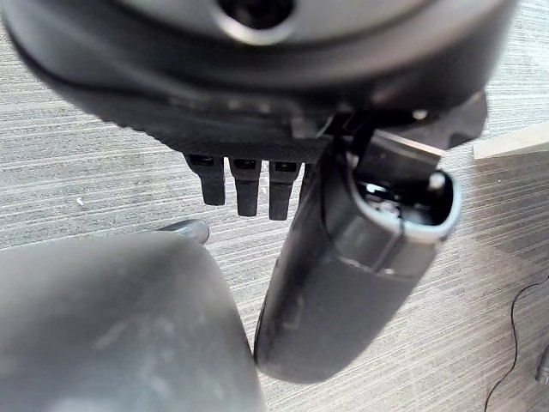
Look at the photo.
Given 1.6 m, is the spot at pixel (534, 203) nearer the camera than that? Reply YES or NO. YES
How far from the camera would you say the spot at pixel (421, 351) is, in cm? about 80.0 cm
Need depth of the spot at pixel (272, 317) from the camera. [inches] about 3.0 in
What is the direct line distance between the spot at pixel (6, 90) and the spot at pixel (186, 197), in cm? about 40.7 cm
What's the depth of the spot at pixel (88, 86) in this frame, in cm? about 5.0 cm
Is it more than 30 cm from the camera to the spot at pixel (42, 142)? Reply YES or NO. YES
